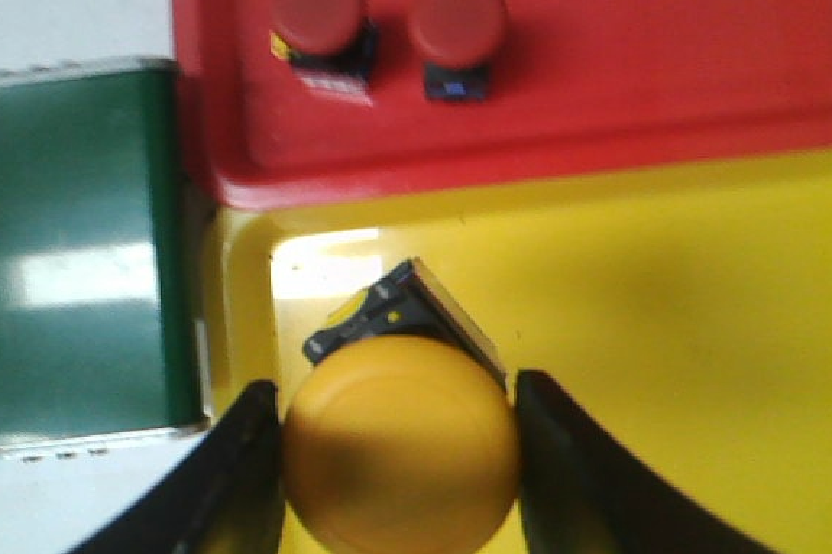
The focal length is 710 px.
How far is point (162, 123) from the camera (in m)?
0.289
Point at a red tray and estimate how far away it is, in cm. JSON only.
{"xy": [657, 38], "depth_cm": 33.8}
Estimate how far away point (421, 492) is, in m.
0.099
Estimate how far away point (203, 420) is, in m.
0.290
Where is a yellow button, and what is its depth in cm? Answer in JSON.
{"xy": [400, 452], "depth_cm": 10.0}
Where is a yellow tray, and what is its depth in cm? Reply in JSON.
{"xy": [686, 342], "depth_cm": 33.0}
